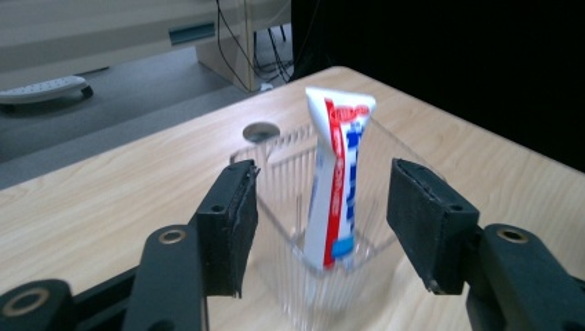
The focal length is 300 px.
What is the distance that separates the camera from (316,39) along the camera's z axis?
4.285 feet

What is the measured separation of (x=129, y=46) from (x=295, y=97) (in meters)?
1.04

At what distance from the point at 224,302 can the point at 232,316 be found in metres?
0.01

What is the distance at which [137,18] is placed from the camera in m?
1.15

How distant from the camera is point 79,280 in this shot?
0.24 m

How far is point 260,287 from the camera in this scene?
0.792ft

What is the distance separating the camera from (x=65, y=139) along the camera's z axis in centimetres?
131.9

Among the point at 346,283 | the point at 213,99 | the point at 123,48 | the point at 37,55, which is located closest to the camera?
the point at 346,283

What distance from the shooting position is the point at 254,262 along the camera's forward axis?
0.820 ft

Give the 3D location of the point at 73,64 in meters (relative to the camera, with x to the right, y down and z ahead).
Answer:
(-0.807, -0.375, 1.095)

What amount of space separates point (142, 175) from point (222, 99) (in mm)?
1353

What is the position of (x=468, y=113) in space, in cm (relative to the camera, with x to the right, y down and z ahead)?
(51.6, -15.3, 87.5)

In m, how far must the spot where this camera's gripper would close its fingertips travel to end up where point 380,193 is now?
0.15

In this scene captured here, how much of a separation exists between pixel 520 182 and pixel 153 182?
0.41 meters

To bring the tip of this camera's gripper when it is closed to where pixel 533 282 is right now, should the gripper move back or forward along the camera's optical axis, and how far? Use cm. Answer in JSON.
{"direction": "back", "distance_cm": 6.3}

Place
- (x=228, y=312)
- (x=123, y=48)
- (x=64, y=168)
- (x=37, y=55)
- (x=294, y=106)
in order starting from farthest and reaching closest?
1. (x=123, y=48)
2. (x=37, y=55)
3. (x=294, y=106)
4. (x=64, y=168)
5. (x=228, y=312)

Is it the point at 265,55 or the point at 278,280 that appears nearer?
the point at 278,280

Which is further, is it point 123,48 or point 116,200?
point 123,48

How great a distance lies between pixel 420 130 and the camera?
0.41m

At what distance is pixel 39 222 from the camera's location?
0.28 m

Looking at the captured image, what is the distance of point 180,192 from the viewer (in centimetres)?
31.3

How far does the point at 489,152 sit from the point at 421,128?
0.287ft

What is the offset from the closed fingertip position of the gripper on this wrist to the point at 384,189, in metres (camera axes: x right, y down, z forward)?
(0.064, 0.012, 0.129)

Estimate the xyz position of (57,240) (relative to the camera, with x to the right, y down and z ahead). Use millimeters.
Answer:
(-210, 67, 265)

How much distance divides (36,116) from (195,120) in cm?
152.9

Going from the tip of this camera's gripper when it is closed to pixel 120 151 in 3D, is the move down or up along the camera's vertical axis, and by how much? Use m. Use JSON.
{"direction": "up", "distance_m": 0.025}

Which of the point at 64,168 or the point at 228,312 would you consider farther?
the point at 64,168
